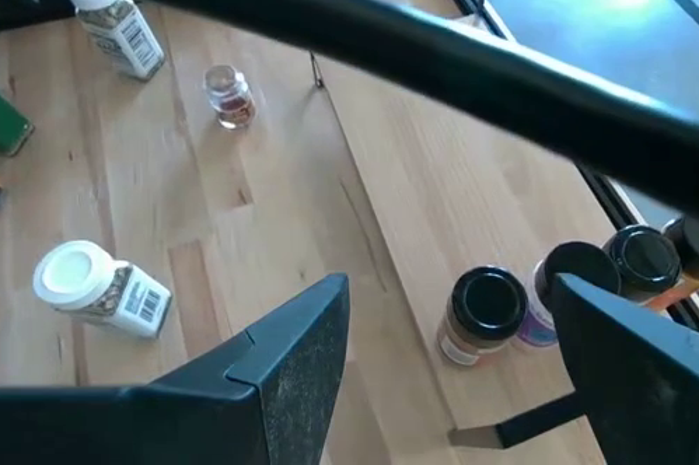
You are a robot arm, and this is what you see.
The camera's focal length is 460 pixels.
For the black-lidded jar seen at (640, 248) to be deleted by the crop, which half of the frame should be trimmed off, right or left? Right.
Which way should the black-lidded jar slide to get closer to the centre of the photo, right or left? Left.
